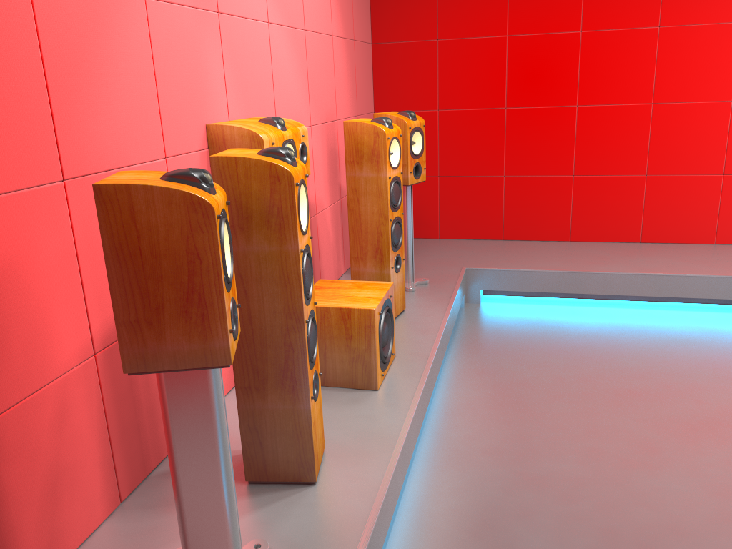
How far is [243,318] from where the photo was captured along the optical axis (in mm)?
1863

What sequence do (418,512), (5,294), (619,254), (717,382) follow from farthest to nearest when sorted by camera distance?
(619,254) → (717,382) → (418,512) → (5,294)

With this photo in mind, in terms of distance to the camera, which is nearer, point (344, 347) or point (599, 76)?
point (344, 347)

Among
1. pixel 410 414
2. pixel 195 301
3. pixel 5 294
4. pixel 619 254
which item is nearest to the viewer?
pixel 195 301

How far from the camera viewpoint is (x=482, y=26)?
4.54 metres

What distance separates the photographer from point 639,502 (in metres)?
2.25

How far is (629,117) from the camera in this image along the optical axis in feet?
14.7

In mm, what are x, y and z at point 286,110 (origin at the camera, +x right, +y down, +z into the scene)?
(-398, -818, 3163)

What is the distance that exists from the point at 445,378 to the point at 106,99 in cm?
211

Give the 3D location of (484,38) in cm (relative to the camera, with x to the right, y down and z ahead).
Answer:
(85, -170, 456)

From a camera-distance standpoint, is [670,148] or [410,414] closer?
[410,414]

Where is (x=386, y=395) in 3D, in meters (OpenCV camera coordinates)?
(0.08, 0.49, 2.57)

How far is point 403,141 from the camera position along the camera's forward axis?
3.60m

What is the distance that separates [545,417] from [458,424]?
1.30 feet

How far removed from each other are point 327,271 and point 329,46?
53.1 inches

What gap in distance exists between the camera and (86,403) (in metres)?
1.79

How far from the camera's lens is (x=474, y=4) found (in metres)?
4.52

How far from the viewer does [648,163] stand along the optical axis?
4.53 m

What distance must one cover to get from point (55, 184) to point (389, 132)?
1.79m

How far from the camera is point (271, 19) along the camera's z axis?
295 cm

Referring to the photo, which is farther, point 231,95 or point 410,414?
point 231,95

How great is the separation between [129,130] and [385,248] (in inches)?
61.9

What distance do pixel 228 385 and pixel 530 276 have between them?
2299 mm
